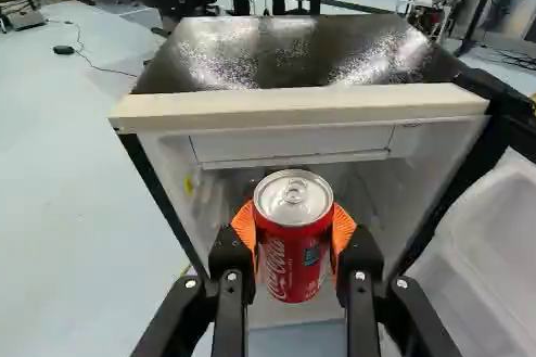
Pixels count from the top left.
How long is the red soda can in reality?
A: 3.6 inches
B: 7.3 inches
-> A
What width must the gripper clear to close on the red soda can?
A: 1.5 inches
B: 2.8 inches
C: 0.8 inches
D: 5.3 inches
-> A
